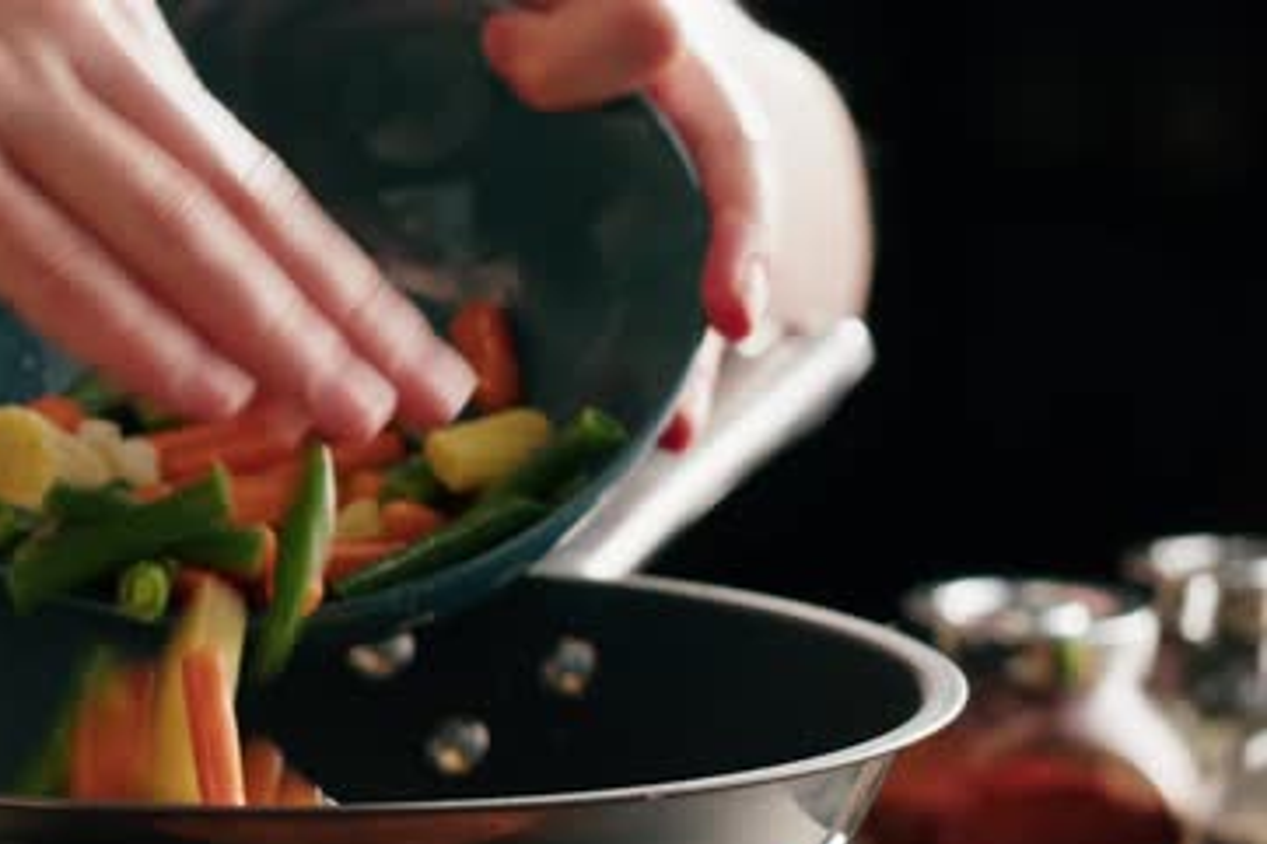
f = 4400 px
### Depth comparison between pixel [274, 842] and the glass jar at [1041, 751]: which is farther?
the glass jar at [1041, 751]

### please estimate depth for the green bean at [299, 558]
roughly 96.6 centimeters

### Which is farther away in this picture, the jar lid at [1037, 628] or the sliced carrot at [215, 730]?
the jar lid

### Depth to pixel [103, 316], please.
roughly 86.6 centimeters

